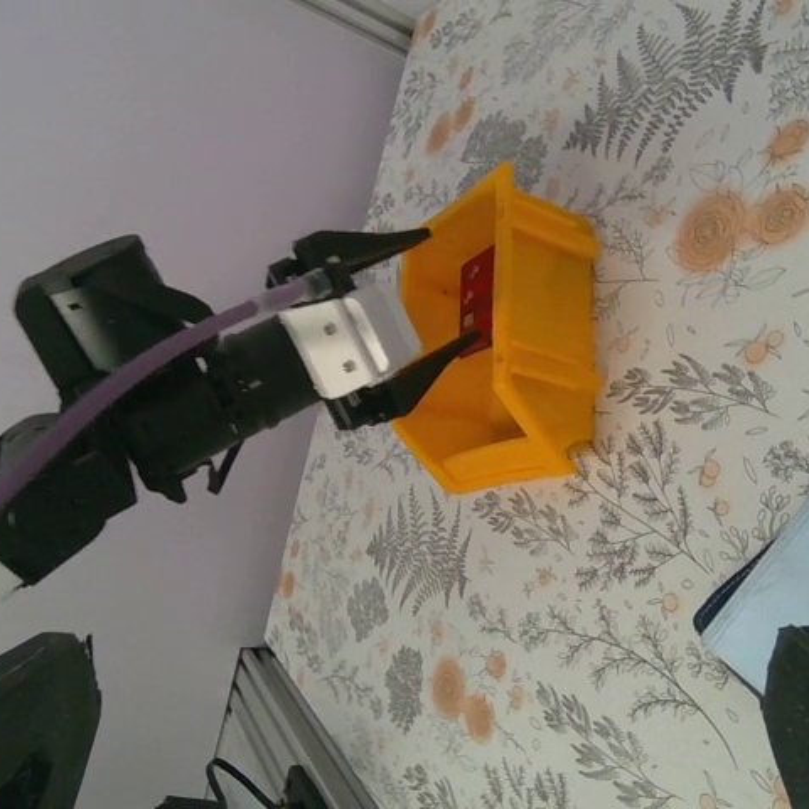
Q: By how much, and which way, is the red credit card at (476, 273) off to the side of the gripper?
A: Looks like 2.4cm to the right.
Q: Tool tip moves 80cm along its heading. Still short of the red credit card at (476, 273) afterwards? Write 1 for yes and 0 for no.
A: 0
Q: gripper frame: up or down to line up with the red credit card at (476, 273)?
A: The gripper should go down.
